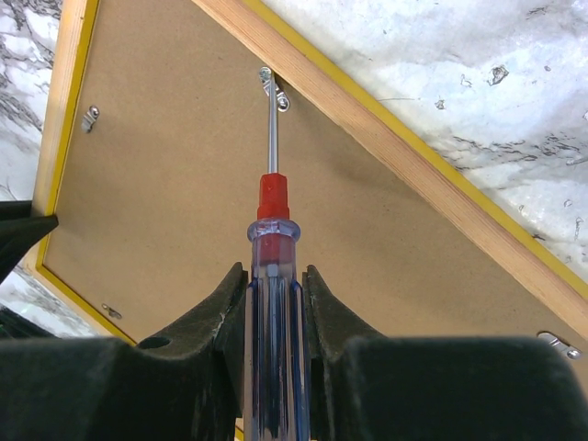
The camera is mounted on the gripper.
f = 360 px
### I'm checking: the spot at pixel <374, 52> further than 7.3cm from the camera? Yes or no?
Yes.

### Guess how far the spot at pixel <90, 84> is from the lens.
22.8cm.

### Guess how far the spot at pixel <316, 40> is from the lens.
17.4cm.

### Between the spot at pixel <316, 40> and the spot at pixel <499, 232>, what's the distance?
12.8cm.

